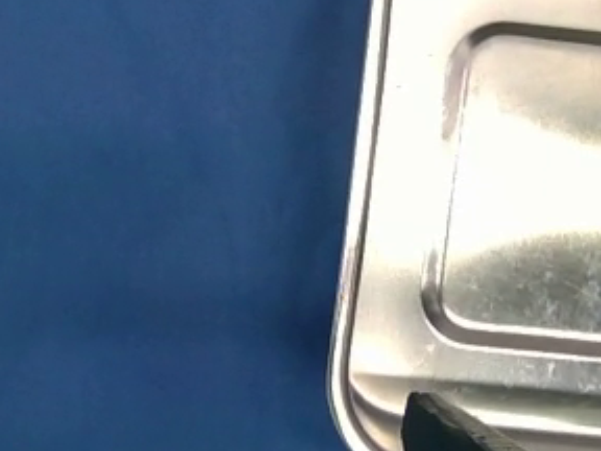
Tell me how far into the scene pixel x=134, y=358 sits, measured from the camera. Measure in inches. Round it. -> It's roughly 9 inches from the lens.
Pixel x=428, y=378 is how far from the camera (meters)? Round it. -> Roughly 0.25 meters from the viewpoint.
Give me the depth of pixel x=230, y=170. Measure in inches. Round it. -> It's roughly 9 inches from the lens.
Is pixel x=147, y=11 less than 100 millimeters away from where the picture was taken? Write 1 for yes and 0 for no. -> 0
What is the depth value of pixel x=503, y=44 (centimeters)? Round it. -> The depth is 25 centimeters.
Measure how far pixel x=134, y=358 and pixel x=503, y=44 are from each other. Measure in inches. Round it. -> That's roughly 6 inches.
